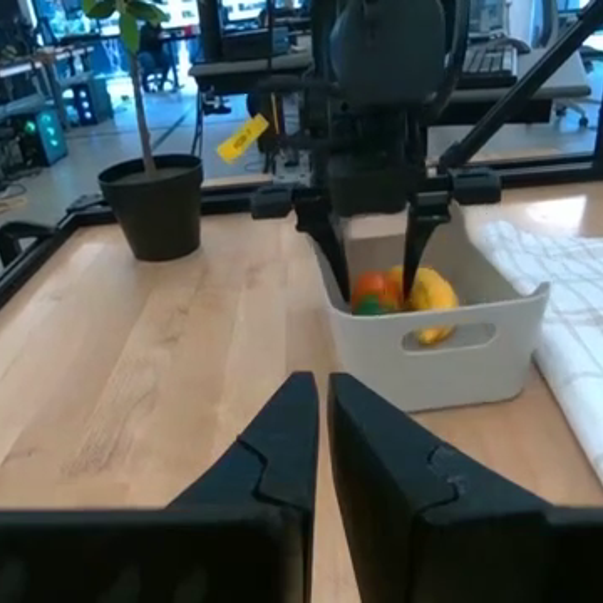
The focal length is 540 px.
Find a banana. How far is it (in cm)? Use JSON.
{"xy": [432, 295], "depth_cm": 40.3}
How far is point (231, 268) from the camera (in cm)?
58.9
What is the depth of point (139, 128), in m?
0.613
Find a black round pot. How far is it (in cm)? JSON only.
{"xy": [154, 201], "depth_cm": 58.7}
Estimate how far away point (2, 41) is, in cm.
403.1
